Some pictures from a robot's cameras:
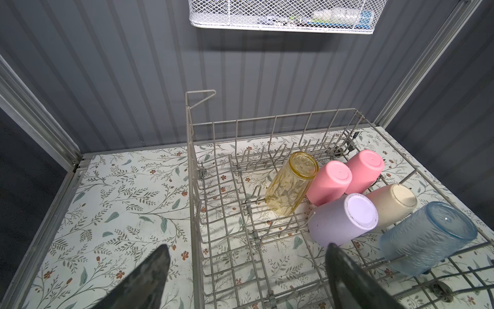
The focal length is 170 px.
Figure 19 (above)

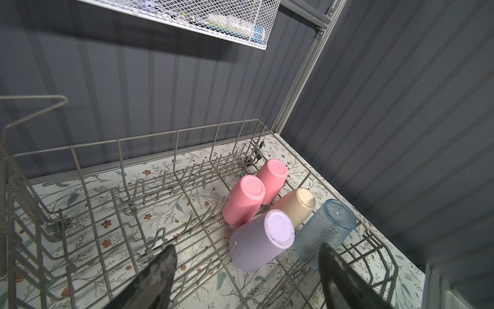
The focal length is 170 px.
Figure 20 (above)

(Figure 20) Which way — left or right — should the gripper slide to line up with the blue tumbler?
right
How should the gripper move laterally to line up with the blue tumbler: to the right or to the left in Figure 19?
right
